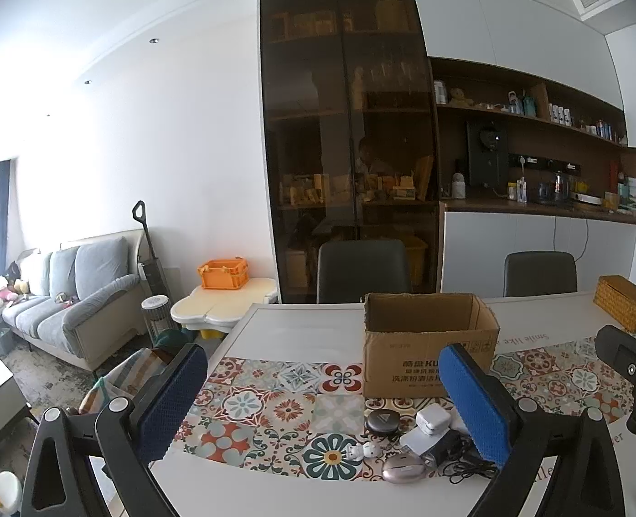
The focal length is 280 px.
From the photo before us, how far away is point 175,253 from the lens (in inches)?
77.05

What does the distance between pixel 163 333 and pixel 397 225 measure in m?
1.183

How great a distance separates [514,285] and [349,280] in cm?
65.4

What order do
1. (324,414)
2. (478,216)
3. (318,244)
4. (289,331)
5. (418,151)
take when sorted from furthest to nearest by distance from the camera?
(318,244), (418,151), (478,216), (289,331), (324,414)

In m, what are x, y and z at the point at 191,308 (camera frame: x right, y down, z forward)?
(-0.729, 0.281, 1.477)

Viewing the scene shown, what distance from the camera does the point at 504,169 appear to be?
1.351 m

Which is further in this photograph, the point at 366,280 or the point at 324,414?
the point at 366,280

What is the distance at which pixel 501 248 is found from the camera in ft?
3.765

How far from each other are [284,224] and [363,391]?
1.110 metres

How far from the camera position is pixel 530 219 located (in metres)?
1.079

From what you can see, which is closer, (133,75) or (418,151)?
(418,151)

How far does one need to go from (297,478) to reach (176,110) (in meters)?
2.203

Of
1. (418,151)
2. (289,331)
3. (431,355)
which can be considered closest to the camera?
(431,355)

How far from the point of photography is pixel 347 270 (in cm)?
115.8

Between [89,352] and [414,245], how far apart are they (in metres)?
2.137

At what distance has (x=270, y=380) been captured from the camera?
0.547 meters

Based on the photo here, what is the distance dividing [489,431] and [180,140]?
2.167m

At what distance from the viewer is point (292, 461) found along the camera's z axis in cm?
34.7

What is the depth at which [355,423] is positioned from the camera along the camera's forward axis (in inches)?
16.37

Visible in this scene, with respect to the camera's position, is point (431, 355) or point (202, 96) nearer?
point (431, 355)

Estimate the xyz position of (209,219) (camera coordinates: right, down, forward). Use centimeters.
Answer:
(-75.4, -27.3, 184.5)

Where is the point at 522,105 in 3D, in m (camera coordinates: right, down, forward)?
(1.220, -0.937, 1.161)

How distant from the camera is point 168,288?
2050 mm
